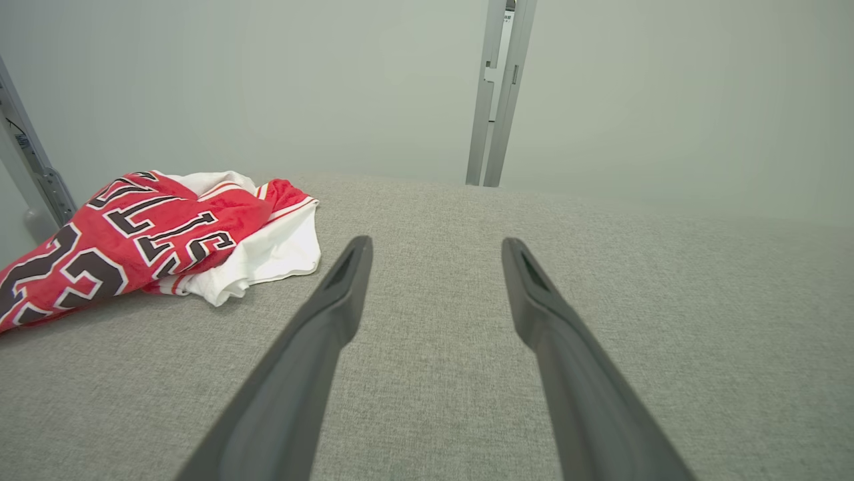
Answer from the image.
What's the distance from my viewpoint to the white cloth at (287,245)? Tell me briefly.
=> 297 mm from the camera.
